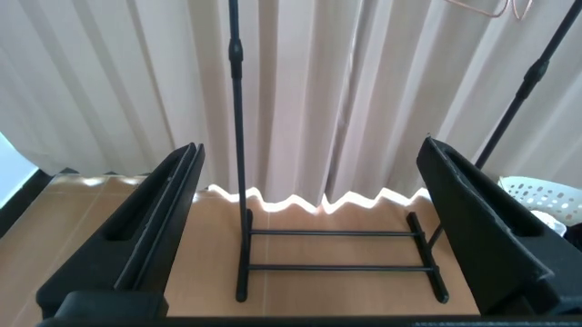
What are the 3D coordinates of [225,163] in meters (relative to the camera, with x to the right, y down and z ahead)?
(-0.269, -0.005, 1.247)

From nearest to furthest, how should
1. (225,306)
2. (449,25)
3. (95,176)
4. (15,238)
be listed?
1. (449,25)
2. (225,306)
3. (15,238)
4. (95,176)

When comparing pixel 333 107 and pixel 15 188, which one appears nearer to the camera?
pixel 333 107

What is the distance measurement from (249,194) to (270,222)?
6.84 inches

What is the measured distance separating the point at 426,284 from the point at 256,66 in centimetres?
102.9

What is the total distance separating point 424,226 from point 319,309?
2.084ft

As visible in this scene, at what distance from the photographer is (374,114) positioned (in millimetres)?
1122

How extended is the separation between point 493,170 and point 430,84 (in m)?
0.573

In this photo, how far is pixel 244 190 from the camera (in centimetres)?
97.4

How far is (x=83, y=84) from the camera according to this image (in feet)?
3.483

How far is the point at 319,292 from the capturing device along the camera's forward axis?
1.111 meters

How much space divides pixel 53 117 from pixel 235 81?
0.903 metres

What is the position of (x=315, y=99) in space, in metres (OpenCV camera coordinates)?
(0.091, -0.229, 1.047)

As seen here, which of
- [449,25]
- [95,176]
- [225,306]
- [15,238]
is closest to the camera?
[449,25]

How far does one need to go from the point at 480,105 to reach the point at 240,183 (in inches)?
37.36

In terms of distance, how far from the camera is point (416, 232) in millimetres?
1295

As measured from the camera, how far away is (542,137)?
1166 mm

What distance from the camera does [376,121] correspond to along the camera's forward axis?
1137mm

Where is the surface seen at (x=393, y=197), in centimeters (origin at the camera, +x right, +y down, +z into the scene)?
(51.4, 16.5, 146.4)

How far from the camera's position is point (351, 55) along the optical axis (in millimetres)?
940

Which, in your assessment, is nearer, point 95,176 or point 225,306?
point 225,306

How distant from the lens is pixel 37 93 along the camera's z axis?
42.26 inches

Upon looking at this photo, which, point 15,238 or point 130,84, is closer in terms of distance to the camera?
point 130,84
